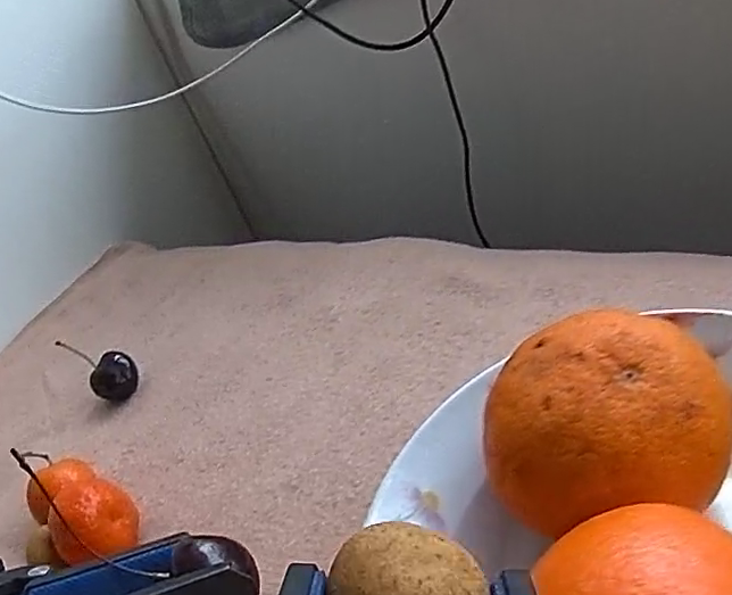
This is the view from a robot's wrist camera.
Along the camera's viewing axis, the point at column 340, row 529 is 9.7 inches out.
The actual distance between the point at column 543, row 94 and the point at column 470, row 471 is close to 11.7 inches.
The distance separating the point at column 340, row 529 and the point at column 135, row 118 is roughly 18.0 inches.
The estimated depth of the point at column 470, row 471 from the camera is 8.7 inches.
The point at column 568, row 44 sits 16.0 inches from the camera.
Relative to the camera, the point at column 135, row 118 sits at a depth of 22.8 inches.
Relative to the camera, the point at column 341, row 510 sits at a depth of 10.0 inches.
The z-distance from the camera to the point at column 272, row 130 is 23.1 inches.
